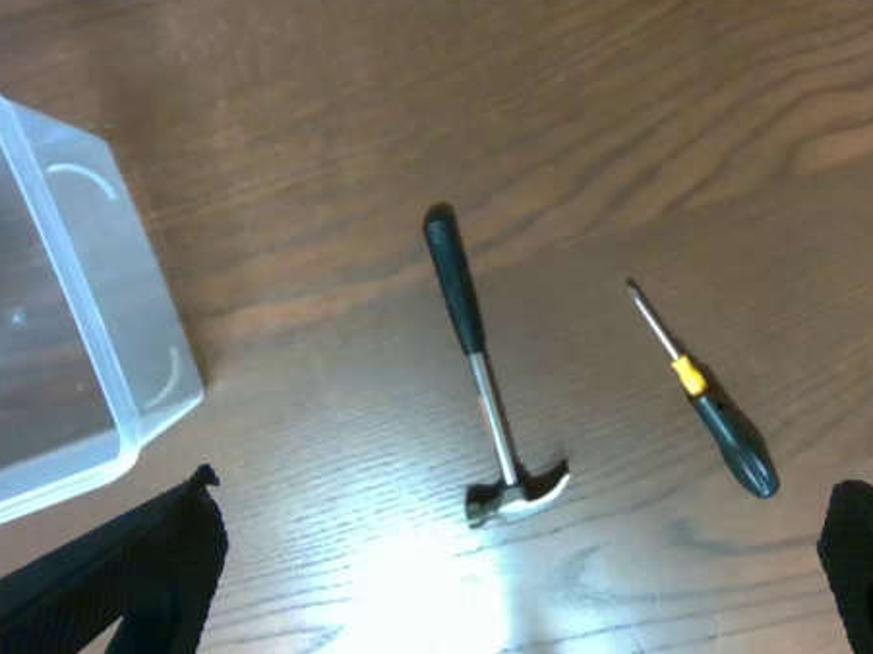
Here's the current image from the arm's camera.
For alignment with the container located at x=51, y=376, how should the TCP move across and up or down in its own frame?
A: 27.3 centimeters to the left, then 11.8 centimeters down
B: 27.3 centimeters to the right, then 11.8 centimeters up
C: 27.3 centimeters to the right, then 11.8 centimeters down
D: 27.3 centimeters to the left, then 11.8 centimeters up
A: 27.3 centimeters to the left, then 11.8 centimeters down

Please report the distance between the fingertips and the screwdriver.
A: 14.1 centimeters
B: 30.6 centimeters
B: 30.6 centimeters

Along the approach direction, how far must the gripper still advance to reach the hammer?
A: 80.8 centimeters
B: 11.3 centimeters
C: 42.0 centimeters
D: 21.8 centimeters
D: 21.8 centimeters

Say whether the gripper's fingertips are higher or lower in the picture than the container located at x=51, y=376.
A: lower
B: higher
A: lower

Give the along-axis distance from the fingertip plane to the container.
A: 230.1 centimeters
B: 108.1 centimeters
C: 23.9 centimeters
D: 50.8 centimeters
C: 23.9 centimeters

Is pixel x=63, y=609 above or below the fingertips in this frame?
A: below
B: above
A: below

